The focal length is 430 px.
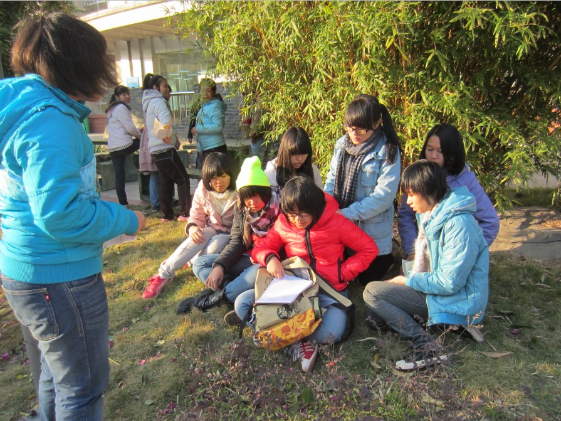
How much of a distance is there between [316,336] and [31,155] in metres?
1.75

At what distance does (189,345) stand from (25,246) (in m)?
1.41

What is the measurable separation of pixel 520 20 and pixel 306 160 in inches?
59.8

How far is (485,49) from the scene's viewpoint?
2948 millimetres

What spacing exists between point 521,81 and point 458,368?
2.18m

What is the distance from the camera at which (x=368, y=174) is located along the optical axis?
2916mm

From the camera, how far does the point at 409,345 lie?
2.47 m

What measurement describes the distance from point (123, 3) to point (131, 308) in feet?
43.2

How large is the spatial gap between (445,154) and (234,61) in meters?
2.18

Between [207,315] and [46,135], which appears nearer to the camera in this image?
[46,135]

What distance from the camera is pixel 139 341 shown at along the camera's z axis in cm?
270

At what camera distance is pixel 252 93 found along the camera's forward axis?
13.8 ft

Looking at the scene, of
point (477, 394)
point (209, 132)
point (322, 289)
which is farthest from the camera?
point (209, 132)

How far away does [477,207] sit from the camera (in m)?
2.74

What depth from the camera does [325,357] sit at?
2.42 metres

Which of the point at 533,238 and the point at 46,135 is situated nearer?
the point at 46,135

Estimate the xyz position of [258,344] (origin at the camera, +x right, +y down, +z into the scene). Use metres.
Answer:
(-0.12, 0.73, 2.33)

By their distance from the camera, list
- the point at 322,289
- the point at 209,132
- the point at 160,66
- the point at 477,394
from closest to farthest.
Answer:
the point at 477,394, the point at 322,289, the point at 209,132, the point at 160,66

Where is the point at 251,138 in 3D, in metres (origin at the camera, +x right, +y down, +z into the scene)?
(-0.35, -0.88, 5.25)

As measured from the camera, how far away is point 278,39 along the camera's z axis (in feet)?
11.7

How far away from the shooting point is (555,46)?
3035 millimetres

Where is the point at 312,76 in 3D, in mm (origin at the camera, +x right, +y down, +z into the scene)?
(276, -1159, 3734)
